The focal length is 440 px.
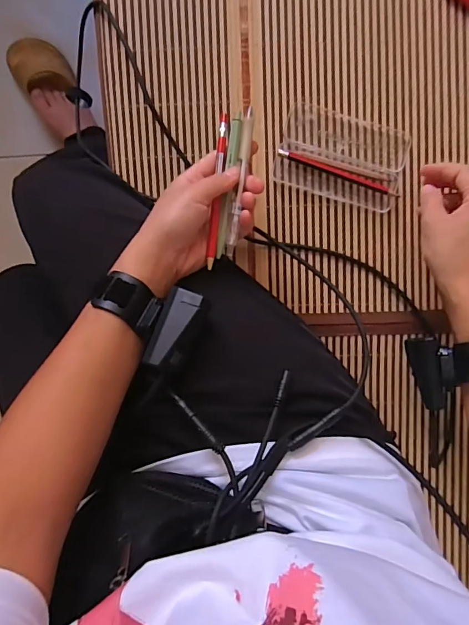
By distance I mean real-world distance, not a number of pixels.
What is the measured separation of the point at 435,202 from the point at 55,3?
95.1cm

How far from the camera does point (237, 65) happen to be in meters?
0.471

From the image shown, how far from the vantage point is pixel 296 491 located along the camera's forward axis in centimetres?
34.6

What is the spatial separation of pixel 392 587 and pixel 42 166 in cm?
48.6

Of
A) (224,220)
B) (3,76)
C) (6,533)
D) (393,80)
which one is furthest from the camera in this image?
(3,76)

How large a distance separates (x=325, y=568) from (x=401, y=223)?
0.364 metres

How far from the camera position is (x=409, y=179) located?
18.58 inches

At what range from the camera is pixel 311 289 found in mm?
490

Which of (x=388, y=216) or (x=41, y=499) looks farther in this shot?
(x=388, y=216)

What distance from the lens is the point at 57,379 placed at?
12.56 inches

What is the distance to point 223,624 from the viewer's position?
0.227 metres

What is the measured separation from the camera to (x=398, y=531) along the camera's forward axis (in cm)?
34.2

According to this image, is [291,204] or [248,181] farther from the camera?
[291,204]

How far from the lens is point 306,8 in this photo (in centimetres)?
47.1

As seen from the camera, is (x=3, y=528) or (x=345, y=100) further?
(x=345, y=100)

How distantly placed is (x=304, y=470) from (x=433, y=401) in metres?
0.156

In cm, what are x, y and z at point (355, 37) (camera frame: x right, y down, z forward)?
(13.2, -29.9, 47.4)

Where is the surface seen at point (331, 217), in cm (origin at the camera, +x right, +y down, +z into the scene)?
(10.8, -10.5, 48.3)

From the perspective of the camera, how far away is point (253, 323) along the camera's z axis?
15.28 inches

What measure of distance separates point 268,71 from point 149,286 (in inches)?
11.07

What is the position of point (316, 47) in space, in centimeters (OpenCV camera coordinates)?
(8.9, -28.8, 47.3)

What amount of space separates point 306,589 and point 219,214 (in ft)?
1.000

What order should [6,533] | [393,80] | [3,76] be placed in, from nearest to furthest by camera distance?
[6,533]
[393,80]
[3,76]
